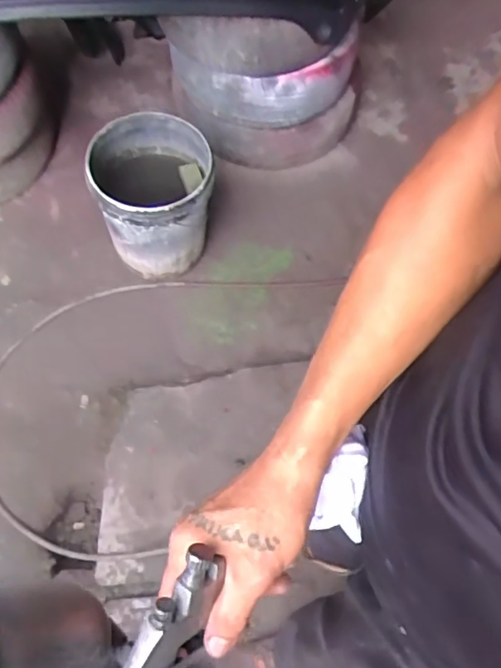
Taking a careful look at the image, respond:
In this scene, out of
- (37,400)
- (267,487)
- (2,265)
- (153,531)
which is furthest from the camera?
(2,265)

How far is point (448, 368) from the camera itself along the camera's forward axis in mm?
318

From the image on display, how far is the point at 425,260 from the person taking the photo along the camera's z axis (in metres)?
0.333

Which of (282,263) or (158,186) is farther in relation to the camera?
(282,263)

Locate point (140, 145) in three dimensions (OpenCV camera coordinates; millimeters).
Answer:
(-288, -495, 1406)

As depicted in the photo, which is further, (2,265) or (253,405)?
(2,265)

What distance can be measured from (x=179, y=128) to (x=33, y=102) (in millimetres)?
493

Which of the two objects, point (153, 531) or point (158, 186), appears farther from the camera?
point (158, 186)

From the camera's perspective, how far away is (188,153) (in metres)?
1.404

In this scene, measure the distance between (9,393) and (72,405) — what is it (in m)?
0.161

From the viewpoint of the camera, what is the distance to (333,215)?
156.6 cm

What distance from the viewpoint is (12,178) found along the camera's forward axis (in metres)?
1.509

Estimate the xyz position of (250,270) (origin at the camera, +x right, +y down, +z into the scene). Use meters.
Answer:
(-0.001, -0.184, 1.551)

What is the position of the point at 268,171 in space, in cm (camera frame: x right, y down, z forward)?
(5.6, -51.4, 169.1)

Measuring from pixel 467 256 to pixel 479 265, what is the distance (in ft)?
0.040

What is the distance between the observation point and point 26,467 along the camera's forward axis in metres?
1.355

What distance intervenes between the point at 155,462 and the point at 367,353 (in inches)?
40.65

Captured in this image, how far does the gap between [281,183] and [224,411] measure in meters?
0.797

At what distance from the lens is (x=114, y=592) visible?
1197 millimetres

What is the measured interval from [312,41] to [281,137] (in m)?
0.316

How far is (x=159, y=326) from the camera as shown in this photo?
1.478 m

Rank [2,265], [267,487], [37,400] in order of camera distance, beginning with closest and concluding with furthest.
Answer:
[267,487] < [37,400] < [2,265]

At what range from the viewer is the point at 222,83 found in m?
1.413
